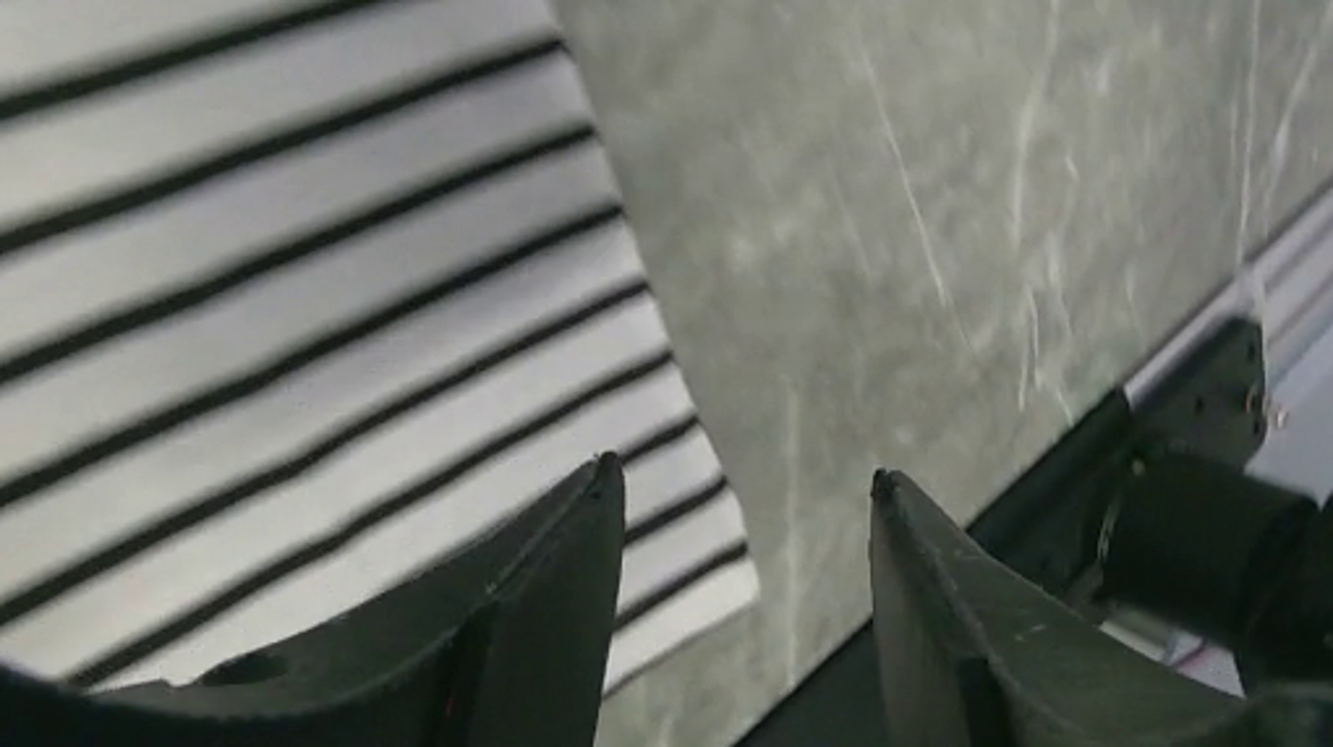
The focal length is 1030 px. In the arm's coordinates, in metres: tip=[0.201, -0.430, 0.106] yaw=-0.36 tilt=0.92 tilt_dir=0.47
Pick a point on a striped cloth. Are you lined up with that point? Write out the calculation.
Striped cloth: pixel (304, 301)
Going straight down, the gripper lands at: (474, 367)
Offset right in the picture ≈ -0.033 m
Offset up in the picture ≈ 0.019 m
Picture right, in the arm's axes = (cos(yaw), sin(yaw)) = (cos(-0.36), sin(-0.36)) = (0.936, -0.352)
Picture up, in the arm's axes = (-sin(yaw), cos(yaw)) = (0.352, 0.936)
Move = offset right * picture right + offset up * picture up = -0.033 * (0.936, -0.352) + 0.019 * (0.352, 0.936) = (-0.024, 0.029) m
Goal = tip + move = (0.201, -0.430) + (-0.024, 0.029) = (0.177, -0.401) m
Distance to move = sqrt((-0.024)^2 + 0.029^2) = 0.038 m
Lined up (within 0.02 m)? 0.038 >= 0.02, so no
